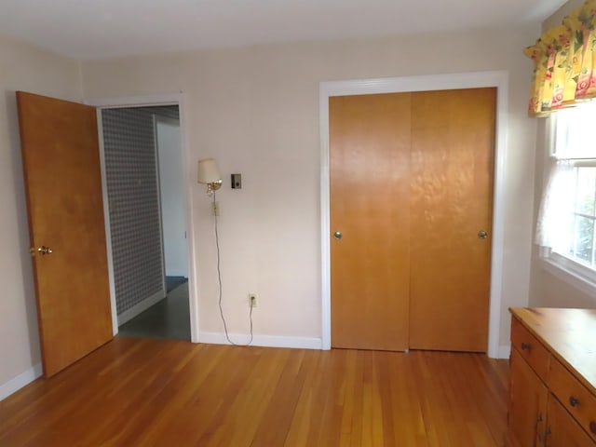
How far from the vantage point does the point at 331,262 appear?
3.16 meters

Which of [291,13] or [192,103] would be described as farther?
[192,103]

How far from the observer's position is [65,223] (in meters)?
2.99

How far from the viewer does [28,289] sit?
2.85 metres

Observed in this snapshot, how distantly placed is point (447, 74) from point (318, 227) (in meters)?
1.45

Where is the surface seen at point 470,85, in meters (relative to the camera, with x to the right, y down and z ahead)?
(1.23, -0.98, 2.83)

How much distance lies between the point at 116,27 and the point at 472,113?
8.25 ft

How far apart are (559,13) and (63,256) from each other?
12.2 ft

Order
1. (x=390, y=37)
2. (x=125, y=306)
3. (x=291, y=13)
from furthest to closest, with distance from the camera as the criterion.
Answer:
(x=125, y=306) → (x=390, y=37) → (x=291, y=13)

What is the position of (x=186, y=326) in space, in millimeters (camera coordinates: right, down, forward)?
(-1066, 985, 3816)

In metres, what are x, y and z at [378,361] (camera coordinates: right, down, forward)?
(0.61, 1.05, 3.03)

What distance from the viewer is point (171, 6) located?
7.52ft

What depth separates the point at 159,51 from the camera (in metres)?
3.16

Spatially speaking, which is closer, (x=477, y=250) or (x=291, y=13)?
(x=291, y=13)

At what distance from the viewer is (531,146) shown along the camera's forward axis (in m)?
2.81

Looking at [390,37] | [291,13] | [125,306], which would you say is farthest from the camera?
[125,306]

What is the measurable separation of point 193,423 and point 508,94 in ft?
9.79

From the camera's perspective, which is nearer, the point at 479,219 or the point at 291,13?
the point at 291,13

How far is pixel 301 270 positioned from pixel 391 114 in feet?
4.56

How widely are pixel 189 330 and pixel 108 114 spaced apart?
218 cm

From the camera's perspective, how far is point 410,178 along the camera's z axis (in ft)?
9.84

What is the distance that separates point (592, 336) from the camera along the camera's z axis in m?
1.62

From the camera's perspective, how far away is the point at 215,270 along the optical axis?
3.34 metres
